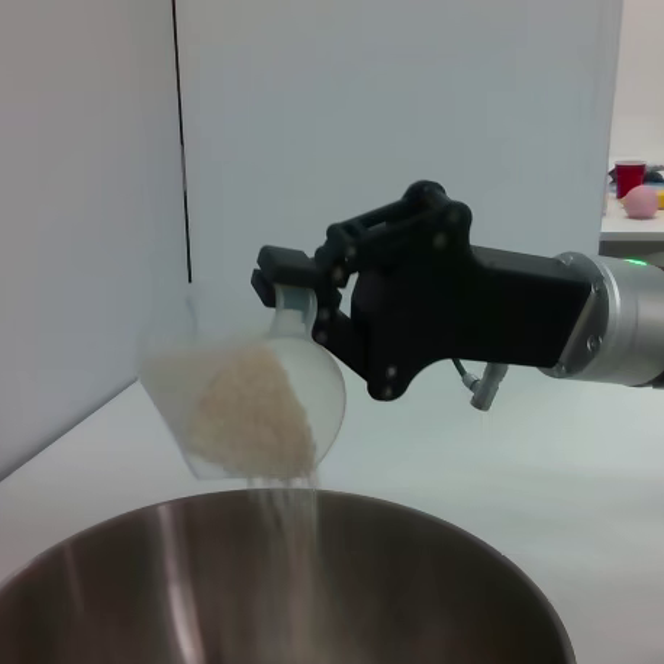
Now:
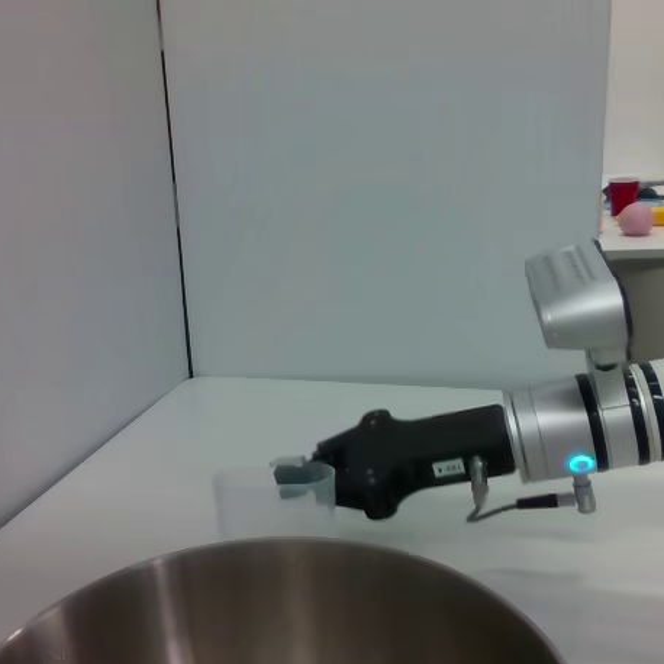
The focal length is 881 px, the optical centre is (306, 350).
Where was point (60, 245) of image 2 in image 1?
[68, 202]
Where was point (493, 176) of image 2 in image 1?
[502, 148]
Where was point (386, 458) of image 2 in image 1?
moved
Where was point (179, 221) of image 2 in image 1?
[186, 184]
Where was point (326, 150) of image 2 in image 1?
[336, 117]
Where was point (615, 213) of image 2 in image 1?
[620, 196]
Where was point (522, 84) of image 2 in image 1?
[534, 57]
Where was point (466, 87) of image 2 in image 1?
[477, 58]
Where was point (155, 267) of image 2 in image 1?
[162, 229]
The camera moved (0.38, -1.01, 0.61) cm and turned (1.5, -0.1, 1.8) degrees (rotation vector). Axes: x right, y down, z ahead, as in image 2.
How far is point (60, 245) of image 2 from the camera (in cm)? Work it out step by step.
In image 1: (68, 202)
Lens distortion: small
Corrected for the turn = (68, 202) rotated by (-1.5, 0.1, -1.8) degrees = (66, 233)
Disparity in y = 233 − 245 = -12 px
Pixels from centre = 233 − 350 = -117 px
Depth = (focal length × move down − pixels from centre × move ahead) / disparity = (881 × (-1.01) − (-117) × 0.61) / (-12) = (-889.81 − (-71.37)) / (-12) = -818.44 / (-12) = 68.2 cm
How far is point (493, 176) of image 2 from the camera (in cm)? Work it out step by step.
In image 1: (502, 148)
Lens distortion: small
Corrected for the turn = (502, 148) rotated by (-1.5, 0.1, -1.8) degrees = (496, 166)
Disparity in y = 166 − 176 = -10 px
Pixels from centre = 166 − 350 = -184 px
Depth = (focal length × move down − pixels from centre × move ahead) / disparity = (881 × (-1.01) − (-184) × 0.61) / (-10) = (-889.81 − (-112.24)) / (-10) = -777.57 / (-10) = 77.8 cm
